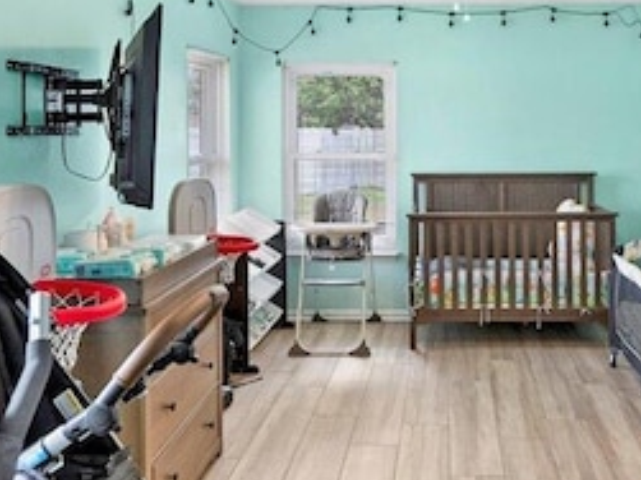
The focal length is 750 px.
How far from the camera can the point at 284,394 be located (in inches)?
174

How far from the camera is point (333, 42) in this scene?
18.9 feet

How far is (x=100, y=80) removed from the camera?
339 cm

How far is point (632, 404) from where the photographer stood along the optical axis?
392cm

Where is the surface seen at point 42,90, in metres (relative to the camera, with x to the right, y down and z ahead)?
(-1.10, -0.62, 3.19)

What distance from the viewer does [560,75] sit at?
217 inches

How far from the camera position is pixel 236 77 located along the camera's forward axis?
5772mm

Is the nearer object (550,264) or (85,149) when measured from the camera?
(85,149)

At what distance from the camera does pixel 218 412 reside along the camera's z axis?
142 inches

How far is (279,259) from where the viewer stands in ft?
18.8

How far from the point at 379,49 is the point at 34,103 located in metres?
3.15

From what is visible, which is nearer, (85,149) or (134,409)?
(134,409)

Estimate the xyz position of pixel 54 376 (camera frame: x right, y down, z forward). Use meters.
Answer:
(-0.65, 0.33, 2.06)

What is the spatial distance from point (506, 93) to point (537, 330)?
1823 millimetres

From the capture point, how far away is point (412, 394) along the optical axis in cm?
429

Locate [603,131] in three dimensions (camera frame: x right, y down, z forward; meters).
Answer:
(2.21, -0.84, 5.51)

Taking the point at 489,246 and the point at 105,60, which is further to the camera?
the point at 489,246

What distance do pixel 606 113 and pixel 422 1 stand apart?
5.48ft

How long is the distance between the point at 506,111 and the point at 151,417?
12.5 ft

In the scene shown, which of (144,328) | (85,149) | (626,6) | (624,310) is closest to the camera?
(144,328)

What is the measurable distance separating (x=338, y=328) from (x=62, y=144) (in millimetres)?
2925

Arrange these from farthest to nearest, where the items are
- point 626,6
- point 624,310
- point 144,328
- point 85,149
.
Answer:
point 626,6 > point 624,310 > point 85,149 > point 144,328

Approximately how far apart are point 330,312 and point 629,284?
8.11 ft
